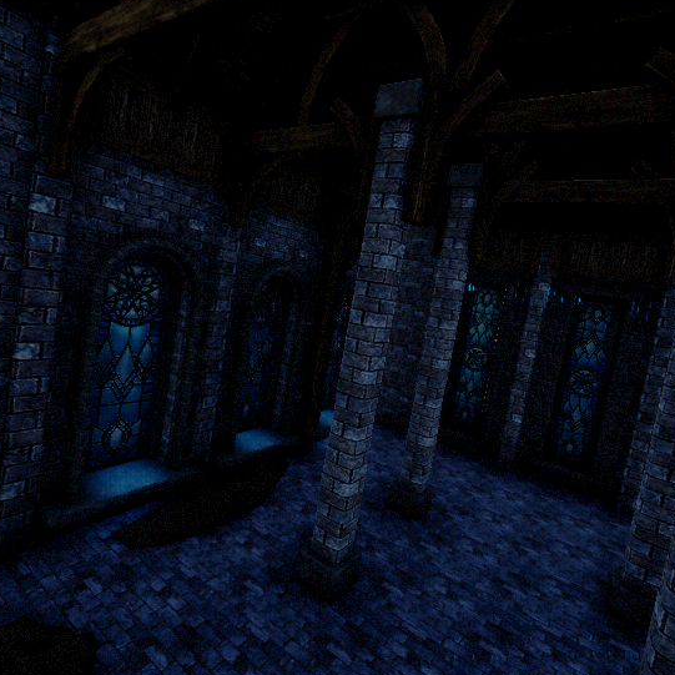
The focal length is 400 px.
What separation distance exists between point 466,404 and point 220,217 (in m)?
9.61

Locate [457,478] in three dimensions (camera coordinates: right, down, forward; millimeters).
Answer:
(3223, 3742, 10795)

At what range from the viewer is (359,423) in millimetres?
5672

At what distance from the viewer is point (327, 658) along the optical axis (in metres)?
5.01

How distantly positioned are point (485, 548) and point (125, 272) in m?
8.27

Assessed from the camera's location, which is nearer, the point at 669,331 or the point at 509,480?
the point at 669,331

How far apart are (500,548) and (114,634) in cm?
658

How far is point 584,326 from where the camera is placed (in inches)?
440

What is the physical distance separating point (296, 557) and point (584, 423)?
891cm

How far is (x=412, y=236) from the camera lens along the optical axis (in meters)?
13.6

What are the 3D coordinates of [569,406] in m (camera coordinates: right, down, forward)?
(6.65, 1.93, 11.40)

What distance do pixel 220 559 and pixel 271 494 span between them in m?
2.17

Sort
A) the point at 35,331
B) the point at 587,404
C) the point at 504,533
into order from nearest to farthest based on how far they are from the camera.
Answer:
the point at 35,331, the point at 504,533, the point at 587,404

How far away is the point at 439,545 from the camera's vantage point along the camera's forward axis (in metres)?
7.66

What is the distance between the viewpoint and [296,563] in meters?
6.57

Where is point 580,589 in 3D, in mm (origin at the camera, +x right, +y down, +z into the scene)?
(4232, 4351, 7054)

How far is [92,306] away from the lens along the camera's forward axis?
5.75 meters

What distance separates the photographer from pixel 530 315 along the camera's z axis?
11.5m

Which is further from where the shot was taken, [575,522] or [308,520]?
[575,522]

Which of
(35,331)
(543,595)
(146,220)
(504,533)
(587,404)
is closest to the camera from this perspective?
(35,331)

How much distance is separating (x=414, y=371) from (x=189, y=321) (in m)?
8.38

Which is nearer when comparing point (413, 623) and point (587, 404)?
point (413, 623)

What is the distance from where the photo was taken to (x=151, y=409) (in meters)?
7.58
